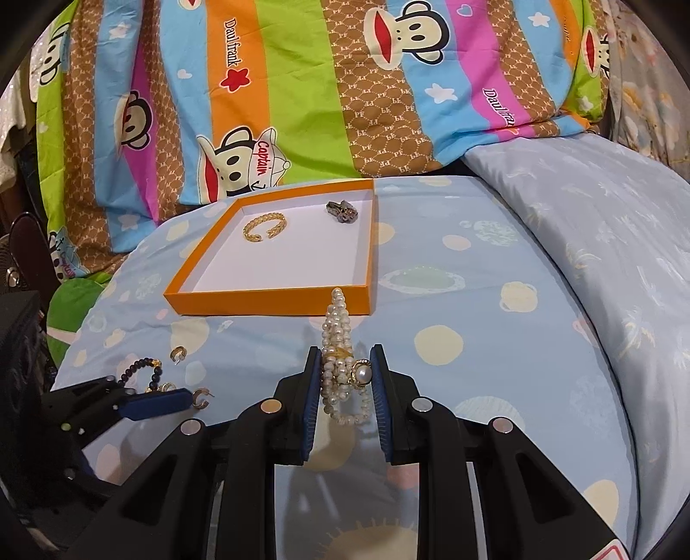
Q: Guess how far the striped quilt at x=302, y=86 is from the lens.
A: 421 millimetres
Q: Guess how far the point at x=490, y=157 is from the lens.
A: 334 millimetres
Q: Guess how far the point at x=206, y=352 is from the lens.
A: 208 millimetres
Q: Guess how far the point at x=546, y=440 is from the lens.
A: 111 millimetres
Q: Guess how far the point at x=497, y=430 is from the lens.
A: 62 millimetres
